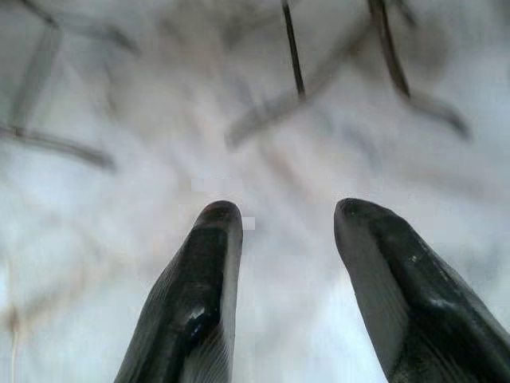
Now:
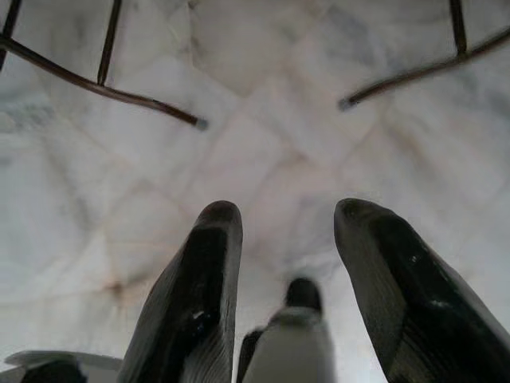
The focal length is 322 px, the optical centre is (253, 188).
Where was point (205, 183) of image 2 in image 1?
[108, 214]
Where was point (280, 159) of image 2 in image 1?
[175, 190]
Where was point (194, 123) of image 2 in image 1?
[101, 164]
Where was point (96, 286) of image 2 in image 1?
out of view
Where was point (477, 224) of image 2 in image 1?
hidden
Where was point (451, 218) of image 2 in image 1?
[315, 226]
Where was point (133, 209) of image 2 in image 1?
[40, 242]
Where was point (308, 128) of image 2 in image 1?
[200, 164]
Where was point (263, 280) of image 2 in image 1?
hidden
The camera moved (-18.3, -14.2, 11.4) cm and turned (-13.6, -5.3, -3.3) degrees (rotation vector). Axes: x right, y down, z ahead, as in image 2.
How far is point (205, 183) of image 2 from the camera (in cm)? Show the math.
In image 1: (108, 214)
Lens distortion: small
Corrected for the turn = (108, 214) rotated by (13.6, 5.3, 3.3) degrees = (142, 130)
Shift in x = 142 − 205 = -63 px
Pixels from centre = 142 − 253 = -111 px
Depth = (focal length × move right − pixels from centre × move ahead) ÷ shift = (322 × (-18.3) − (-111) × 11.4) ÷ (-63) = (-5892.6 − (-1265.4)) ÷ (-63) = -4627.2 ÷ (-63) = 73.4 cm
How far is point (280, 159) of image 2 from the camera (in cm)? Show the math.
In image 1: (175, 190)
Lens distortion: small
Corrected for the turn = (175, 190) rotated by (13.6, 5.3, 3.3) degrees = (207, 109)
Shift in x = 207 − 280 = -73 px
Pixels from centre = 207 − 253 = -46 px
Depth = (focal length × move right − pixels from centre × move ahead) ÷ shift = (322 × (-18.3) − (-46) × 11.4) ÷ (-73) = (-5892.6 − (-524.4)) ÷ (-73) = -5368.2 ÷ (-73) = 73.5 cm
